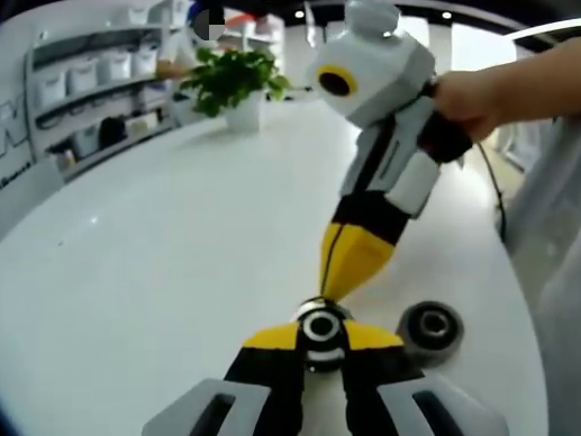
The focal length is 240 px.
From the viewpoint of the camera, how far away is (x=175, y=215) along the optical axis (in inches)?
11.59

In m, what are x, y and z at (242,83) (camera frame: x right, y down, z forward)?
(-0.152, -0.393, 0.620)

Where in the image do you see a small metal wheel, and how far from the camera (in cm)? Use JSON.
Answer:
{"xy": [320, 327], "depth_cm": 12.0}

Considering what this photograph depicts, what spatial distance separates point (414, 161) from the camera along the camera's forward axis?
0.106m

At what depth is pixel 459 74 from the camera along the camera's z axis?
116 mm

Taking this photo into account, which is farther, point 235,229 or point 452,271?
point 235,229

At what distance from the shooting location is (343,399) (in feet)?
0.324

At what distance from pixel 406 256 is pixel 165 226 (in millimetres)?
271

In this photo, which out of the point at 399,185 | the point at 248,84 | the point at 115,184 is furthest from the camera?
the point at 248,84

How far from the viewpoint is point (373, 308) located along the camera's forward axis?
0.490ft

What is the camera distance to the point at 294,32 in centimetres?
383.6

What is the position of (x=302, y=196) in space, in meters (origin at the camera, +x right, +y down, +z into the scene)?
(0.015, -0.028, 0.301)

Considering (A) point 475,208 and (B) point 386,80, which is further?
(A) point 475,208

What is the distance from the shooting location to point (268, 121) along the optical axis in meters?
0.852

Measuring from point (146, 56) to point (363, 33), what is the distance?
93.93 inches

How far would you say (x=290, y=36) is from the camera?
3911 millimetres

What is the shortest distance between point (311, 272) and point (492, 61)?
5467 mm

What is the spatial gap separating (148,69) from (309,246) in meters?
2.380
